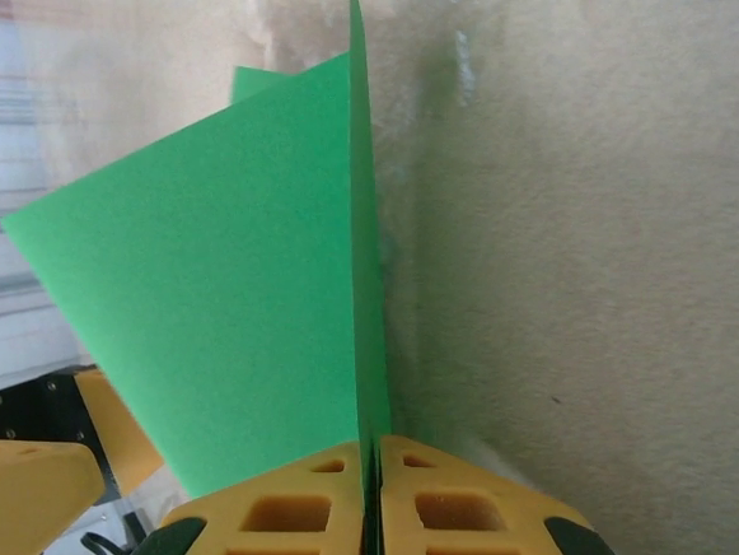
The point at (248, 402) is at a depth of 10 centimetres.
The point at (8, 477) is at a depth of 13 centimetres.
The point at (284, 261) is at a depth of 9 centimetres.
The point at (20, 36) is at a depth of 48 centimetres.
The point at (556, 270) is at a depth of 8 centimetres.
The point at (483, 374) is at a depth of 10 centimetres.
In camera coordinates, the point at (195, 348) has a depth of 10 centimetres.
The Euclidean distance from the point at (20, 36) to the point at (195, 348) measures 55 centimetres.
